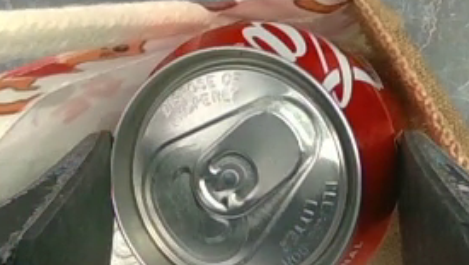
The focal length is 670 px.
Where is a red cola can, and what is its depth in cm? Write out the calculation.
Location: (254, 151)
Edges: (113, 167), (394, 167)
Size in pixels = 394 - 113 = 281 px
Actual size: about 6.1 cm
Depth = focal length * actual size / size in pixels = 670 * 6.1 / 281 = 14.5 cm
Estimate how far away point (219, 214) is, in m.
0.096
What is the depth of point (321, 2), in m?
0.175
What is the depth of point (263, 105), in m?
0.139
